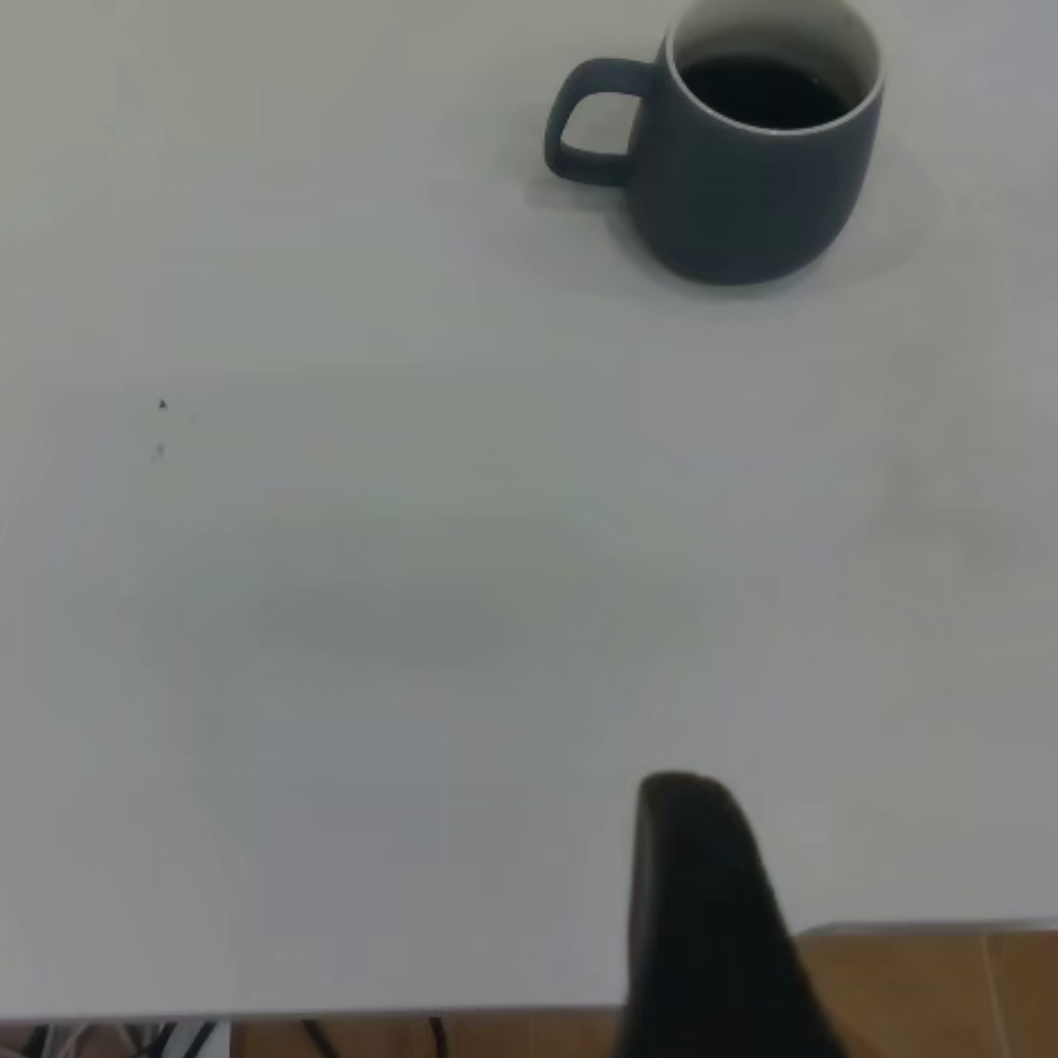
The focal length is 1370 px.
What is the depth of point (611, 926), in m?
0.445
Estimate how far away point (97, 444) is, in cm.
53.5
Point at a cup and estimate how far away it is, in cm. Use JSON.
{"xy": [741, 169], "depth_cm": 50.4}
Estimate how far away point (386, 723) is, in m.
0.478
